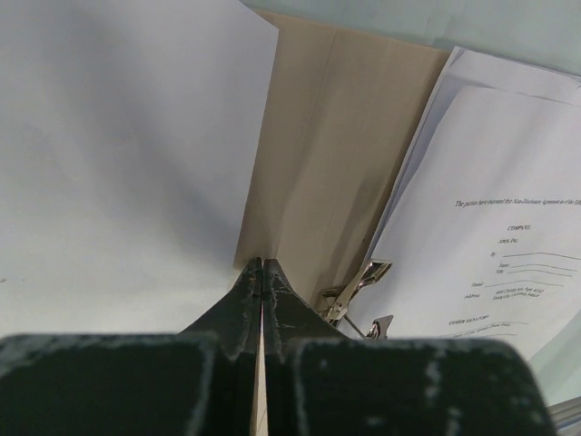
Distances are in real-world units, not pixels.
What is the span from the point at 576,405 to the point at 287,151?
665 millimetres

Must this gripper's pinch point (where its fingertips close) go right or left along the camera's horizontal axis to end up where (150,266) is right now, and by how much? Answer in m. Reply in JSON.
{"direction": "left", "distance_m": 0.036}

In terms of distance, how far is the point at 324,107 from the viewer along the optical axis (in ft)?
0.40

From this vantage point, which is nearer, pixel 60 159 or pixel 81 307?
pixel 60 159

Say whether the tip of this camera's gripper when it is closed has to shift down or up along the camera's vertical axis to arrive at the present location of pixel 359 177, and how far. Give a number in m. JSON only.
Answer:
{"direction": "up", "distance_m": 0.034}

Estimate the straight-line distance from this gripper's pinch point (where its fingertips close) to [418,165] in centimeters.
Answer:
7.3

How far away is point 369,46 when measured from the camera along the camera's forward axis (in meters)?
0.12

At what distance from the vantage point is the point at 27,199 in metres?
0.10

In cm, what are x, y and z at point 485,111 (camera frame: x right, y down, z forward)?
(7.6, -4.2, 15.6)

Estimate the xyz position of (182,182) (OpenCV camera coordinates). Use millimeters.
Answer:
(-32, -11, 115)

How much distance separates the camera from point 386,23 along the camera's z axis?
118mm

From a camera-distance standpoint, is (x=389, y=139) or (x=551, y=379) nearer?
(x=389, y=139)

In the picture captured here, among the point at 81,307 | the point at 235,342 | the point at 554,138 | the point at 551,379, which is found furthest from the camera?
the point at 551,379

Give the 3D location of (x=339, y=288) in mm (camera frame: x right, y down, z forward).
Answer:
(22, 32, 178)

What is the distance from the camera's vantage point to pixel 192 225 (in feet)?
0.41

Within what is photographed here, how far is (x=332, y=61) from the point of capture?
116 mm

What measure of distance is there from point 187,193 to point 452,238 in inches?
5.28

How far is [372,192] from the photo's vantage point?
153 mm

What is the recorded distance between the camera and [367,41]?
4.60 inches

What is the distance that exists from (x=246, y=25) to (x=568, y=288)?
1.007 ft

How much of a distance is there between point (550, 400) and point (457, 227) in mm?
443

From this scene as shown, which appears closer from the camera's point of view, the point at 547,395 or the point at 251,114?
the point at 251,114

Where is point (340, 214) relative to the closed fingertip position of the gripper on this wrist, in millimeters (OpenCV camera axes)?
(30, -20, 3)

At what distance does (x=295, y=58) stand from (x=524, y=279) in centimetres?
22.3

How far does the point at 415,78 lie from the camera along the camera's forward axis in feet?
0.43

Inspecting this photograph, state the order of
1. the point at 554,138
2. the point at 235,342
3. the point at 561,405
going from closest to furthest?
the point at 235,342 → the point at 554,138 → the point at 561,405

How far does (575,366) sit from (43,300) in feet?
1.76
